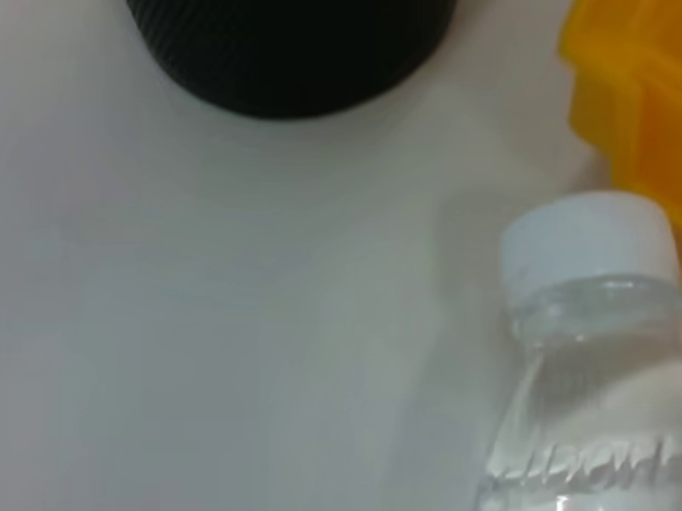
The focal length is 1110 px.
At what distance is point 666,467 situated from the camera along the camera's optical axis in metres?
0.18

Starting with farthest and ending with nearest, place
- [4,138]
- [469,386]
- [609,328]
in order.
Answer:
[4,138] → [469,386] → [609,328]

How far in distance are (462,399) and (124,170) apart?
0.309 ft

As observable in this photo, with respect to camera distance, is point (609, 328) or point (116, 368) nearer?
point (609, 328)

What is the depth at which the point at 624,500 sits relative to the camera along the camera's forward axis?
180mm

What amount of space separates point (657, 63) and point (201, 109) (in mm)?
115

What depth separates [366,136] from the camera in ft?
0.83

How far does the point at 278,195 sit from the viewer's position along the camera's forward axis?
250 millimetres

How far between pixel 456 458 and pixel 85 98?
0.12m

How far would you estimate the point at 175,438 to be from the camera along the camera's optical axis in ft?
0.75

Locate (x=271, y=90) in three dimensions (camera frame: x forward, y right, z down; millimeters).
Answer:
(248, -15, -36)

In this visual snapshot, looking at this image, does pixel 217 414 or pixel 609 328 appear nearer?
pixel 609 328

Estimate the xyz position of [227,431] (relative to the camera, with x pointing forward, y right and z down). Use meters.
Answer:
(0.228, -0.023, 0.036)

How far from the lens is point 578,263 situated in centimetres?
19.3

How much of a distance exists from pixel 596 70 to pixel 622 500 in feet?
0.23

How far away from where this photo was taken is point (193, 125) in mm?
260

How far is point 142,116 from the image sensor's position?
26.3 cm

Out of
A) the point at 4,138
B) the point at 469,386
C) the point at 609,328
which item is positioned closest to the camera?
the point at 609,328

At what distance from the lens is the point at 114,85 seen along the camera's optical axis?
0.27 m

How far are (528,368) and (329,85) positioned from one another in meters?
0.08

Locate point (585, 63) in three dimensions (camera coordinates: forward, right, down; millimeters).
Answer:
(186, 41, -32)

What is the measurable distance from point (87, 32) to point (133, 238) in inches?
2.28

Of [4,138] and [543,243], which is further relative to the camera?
[4,138]
